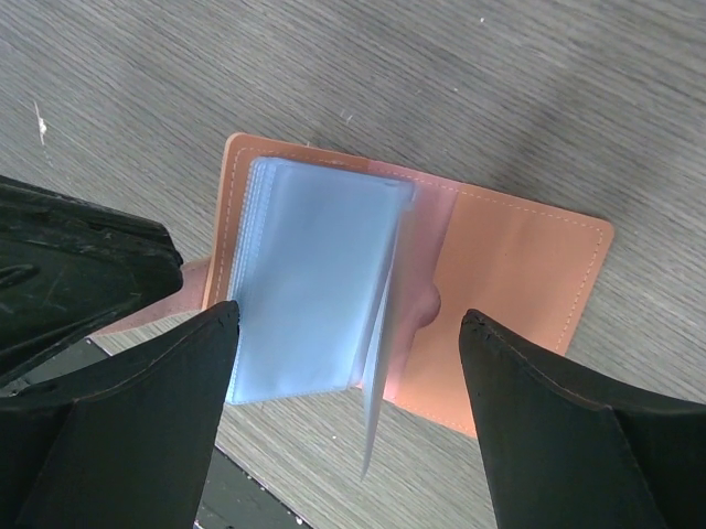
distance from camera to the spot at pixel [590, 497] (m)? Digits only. 0.069
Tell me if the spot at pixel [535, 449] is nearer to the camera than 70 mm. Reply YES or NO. NO
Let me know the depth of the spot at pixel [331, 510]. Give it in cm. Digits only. 22.9
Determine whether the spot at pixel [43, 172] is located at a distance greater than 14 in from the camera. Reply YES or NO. NO
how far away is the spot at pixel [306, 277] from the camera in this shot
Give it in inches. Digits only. 6.1
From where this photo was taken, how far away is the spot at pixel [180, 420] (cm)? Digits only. 10.1
